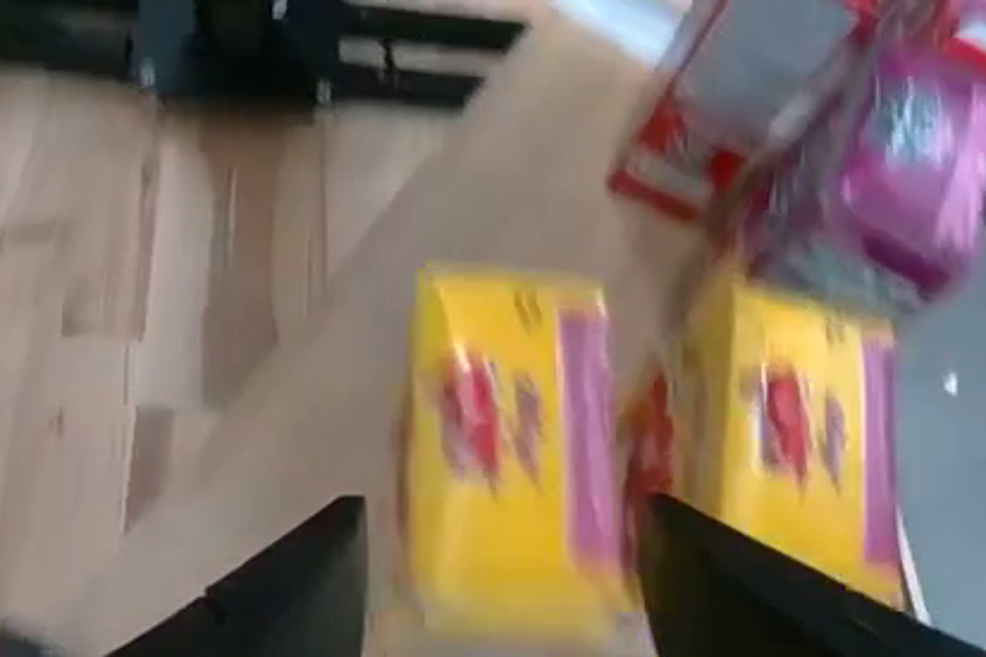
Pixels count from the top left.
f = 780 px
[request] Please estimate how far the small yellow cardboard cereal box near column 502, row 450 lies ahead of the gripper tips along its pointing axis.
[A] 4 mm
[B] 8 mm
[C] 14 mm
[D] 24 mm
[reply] D
